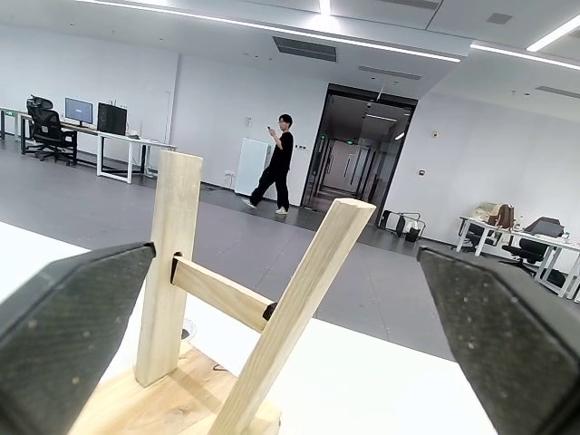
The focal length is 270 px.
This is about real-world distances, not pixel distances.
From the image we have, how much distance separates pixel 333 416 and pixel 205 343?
172 millimetres

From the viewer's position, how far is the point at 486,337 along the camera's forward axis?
0.204 feet

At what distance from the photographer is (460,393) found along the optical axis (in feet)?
1.205

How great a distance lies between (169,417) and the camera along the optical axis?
0.235 metres

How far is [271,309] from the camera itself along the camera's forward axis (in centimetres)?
20.5

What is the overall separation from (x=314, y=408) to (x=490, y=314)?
287mm

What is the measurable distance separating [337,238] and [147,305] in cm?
19.8

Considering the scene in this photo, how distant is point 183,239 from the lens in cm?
26.4

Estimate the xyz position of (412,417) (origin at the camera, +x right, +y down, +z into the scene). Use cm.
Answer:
(14.1, 20.9, 31.2)

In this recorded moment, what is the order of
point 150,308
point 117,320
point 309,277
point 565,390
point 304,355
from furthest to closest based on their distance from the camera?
point 304,355
point 150,308
point 309,277
point 117,320
point 565,390

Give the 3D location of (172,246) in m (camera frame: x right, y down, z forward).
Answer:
(-0.108, 0.012, 0.256)

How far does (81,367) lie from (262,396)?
0.182m

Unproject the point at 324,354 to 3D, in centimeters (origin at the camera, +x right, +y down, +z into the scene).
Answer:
(5.0, 16.8, 37.9)

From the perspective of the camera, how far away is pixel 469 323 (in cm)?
6.8

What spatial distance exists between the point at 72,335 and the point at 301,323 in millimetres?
144

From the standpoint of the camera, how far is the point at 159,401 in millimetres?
249

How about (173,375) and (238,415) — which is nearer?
(238,415)

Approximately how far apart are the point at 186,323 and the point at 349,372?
0.744 feet

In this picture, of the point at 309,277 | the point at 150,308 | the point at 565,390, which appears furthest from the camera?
the point at 150,308

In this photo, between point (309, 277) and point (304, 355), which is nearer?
point (309, 277)

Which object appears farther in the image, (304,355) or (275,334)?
(304,355)

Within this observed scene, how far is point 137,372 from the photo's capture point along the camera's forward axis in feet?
0.875

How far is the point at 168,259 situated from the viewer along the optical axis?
25.5cm
